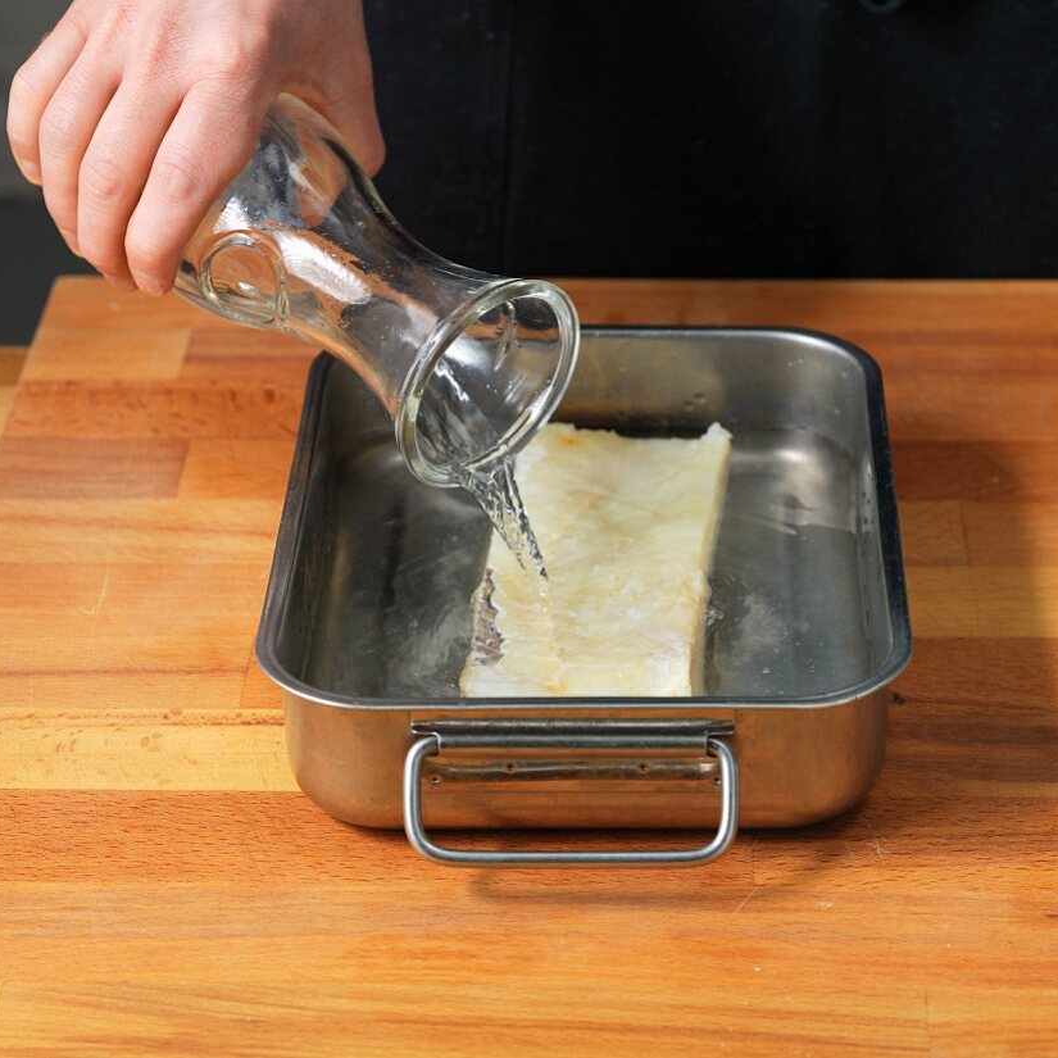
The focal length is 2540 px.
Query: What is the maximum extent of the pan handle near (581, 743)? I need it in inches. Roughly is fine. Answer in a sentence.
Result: The object referred to as the pan handle near (581, 743) is roughly 4 inches long.
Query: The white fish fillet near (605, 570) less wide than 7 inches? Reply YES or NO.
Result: YES
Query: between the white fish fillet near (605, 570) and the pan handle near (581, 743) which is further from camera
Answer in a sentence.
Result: Comparing the pan handle near (581, 743) and the white fish fillet near (605, 570), the more distant object is the white fish fillet.
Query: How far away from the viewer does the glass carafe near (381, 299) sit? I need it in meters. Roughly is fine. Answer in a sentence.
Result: In this image, the depth of the glass carafe near (381, 299) is roughly 0.84 meters.
